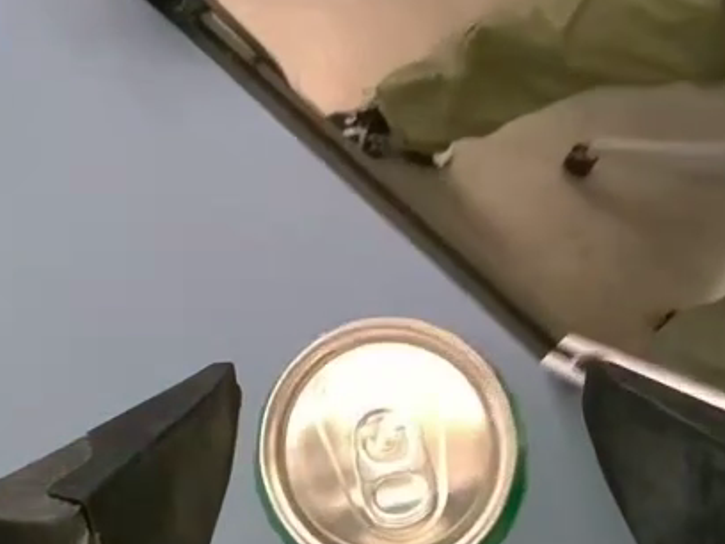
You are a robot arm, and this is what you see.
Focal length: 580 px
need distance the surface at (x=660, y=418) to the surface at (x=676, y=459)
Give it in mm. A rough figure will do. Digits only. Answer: 6
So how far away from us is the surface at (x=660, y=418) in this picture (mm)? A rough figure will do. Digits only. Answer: 83
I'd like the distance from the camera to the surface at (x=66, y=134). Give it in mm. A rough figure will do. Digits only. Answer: 307
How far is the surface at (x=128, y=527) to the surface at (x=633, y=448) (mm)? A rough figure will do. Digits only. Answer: 74
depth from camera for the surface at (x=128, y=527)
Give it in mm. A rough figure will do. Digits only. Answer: 66
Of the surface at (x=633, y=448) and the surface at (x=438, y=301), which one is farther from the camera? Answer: surface at (x=438, y=301)
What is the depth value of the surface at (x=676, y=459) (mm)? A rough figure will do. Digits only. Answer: 79
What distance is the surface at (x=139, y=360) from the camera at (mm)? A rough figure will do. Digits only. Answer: 251
